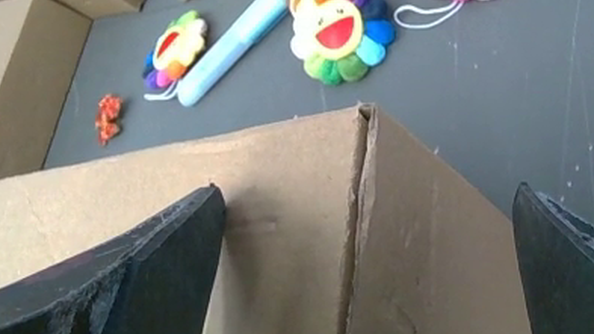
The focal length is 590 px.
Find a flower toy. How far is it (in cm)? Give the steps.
Position in the image: (343, 38)
Edges: (304, 67), (382, 1)
Size in pixels = sqrt((382 - 304)^2 + (67 - 1)^2) = 102 px
Real size: about 6.9 cm
Depth = focal length * real size / size in pixels = 590 * 6.9 / 102 = 39.9 cm
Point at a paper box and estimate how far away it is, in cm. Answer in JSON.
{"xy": [371, 272], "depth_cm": 13.3}
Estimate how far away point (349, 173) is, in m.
0.137
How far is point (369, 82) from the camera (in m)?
0.379
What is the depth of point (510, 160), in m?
0.310
